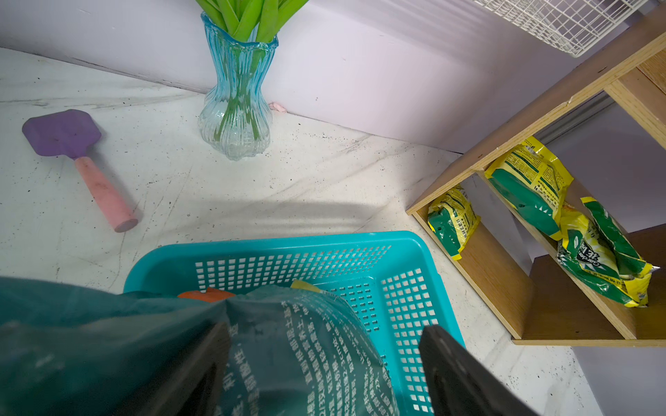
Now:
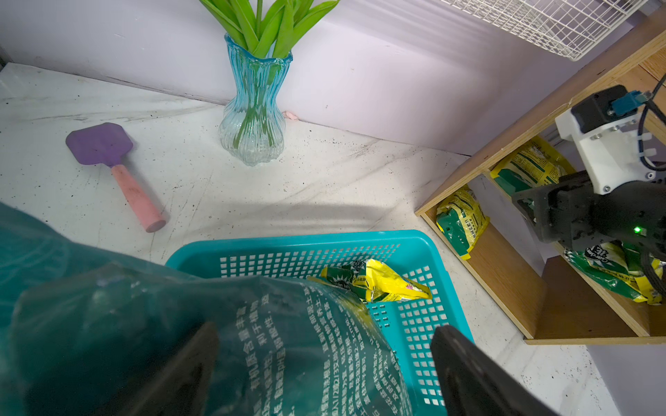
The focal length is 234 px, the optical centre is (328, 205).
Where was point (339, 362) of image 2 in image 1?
[326, 391]
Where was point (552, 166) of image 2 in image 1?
[545, 166]
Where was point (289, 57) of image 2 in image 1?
[275, 42]
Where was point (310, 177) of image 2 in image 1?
[299, 173]
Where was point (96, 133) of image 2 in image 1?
[58, 121]
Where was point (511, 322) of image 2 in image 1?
[500, 323]
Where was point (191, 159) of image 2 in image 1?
[169, 152]
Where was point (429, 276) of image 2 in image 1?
[420, 278]
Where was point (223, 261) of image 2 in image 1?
[199, 266]
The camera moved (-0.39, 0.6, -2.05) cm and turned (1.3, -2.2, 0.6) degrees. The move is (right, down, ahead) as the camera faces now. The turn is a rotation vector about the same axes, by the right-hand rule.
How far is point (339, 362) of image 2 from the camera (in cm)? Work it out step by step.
Match in image 1: (326, 391)
Lens distortion: small, but non-square pixels can throw off triangulation
Estimated depth ≈ 14.3 cm
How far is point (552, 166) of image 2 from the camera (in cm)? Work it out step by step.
Match in image 1: (545, 166)
Lens distortion: small
Without the rotation = (545, 166) rotated by (-1.3, 2.2, -0.6) degrees = (561, 168)
Disparity in x = 561 - 552 = 9 px, too small to triangulate
Estimated depth ≈ 38.7 cm
